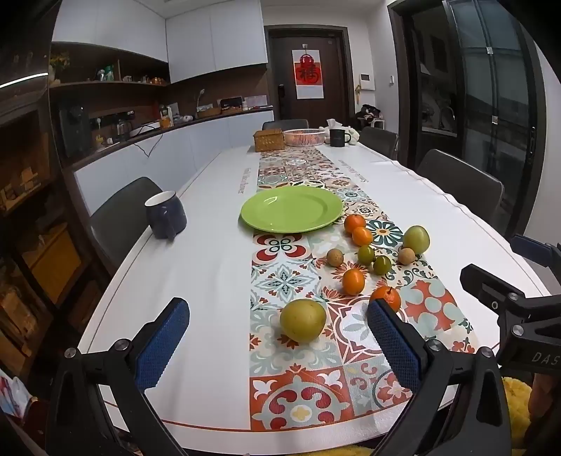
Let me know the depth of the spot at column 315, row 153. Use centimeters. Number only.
96.2
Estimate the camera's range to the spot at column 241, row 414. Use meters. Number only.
0.157
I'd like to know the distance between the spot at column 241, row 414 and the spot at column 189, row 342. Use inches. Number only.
4.5
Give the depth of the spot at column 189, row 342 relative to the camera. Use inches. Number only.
9.1
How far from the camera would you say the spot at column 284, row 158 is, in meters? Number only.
0.910
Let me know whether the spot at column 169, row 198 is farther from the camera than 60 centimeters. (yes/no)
No.
